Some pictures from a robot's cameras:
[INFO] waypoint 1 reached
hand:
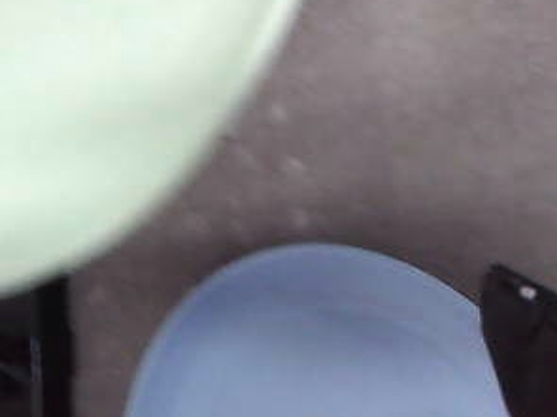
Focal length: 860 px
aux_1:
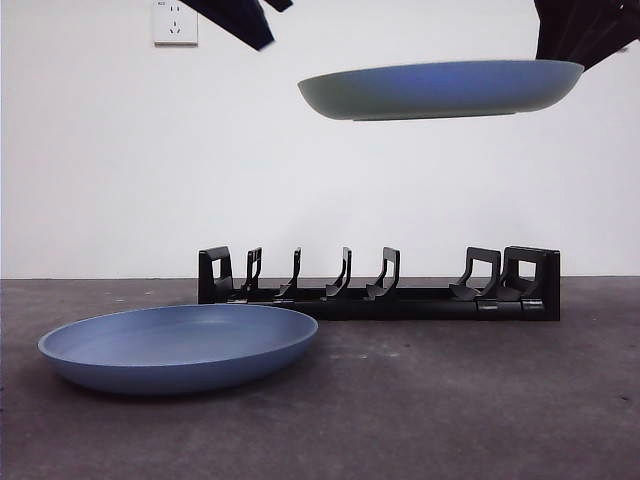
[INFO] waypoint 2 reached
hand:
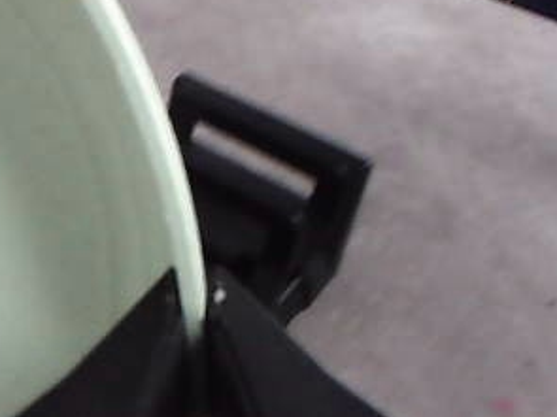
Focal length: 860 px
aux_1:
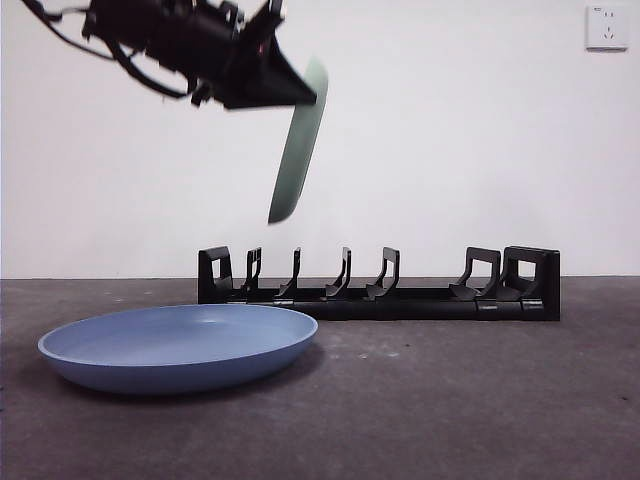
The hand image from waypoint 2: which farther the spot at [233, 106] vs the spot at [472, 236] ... The spot at [472, 236]
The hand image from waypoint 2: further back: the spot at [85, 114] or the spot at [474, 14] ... The spot at [474, 14]
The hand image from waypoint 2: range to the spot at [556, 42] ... 0.782 meters
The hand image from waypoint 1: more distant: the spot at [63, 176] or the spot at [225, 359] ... The spot at [225, 359]
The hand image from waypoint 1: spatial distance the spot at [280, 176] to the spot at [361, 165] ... 0.039 meters
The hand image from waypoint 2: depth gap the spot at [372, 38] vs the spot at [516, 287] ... 0.207 meters
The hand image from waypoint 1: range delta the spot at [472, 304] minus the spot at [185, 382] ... -0.073 meters
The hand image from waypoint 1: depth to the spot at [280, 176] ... 0.381 meters
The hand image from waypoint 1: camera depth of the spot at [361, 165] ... 0.362 meters
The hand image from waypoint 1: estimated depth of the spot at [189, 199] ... 0.406 meters
